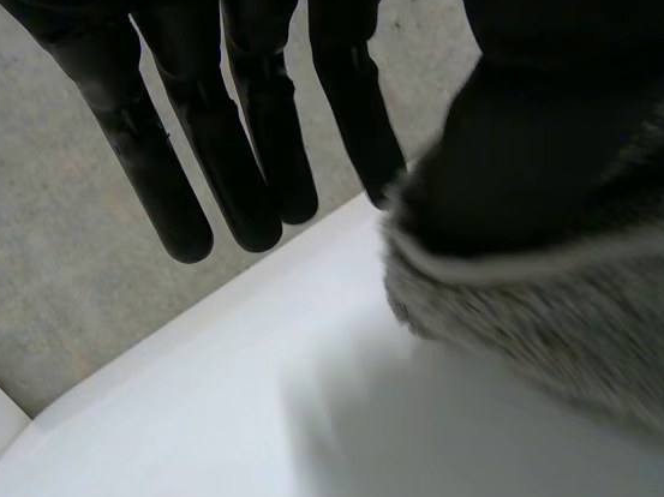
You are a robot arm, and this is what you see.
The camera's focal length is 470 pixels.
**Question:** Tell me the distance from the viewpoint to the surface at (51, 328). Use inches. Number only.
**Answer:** 23

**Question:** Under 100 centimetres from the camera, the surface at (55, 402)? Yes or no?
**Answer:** Yes

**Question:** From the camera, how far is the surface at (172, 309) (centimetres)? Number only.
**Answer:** 61

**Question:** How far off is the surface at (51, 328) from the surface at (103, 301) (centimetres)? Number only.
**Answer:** 7

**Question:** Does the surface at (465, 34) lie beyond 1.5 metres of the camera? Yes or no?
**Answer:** No

